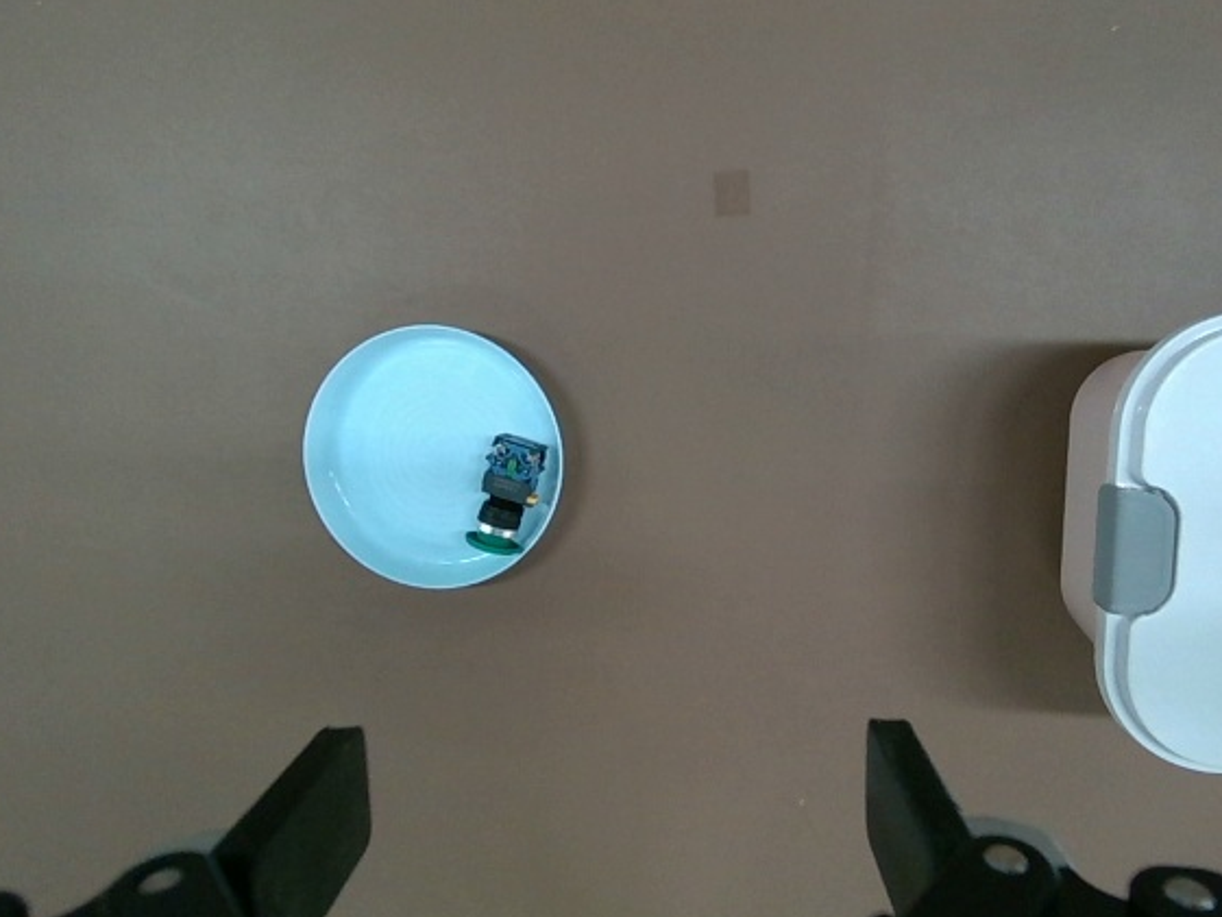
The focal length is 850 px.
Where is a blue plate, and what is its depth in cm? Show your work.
Position in the image: (410, 410)
Edges: (432, 325), (432, 587)
Apparent size = 587 - 325 = 262 px
Real size ≈ 18.4 cm
Distance = focal length × real size / apparent size = 850 × 18.4 / 262 = 59.7 cm
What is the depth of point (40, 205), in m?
0.610
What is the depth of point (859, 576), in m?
0.587
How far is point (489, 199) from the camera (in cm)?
58.3
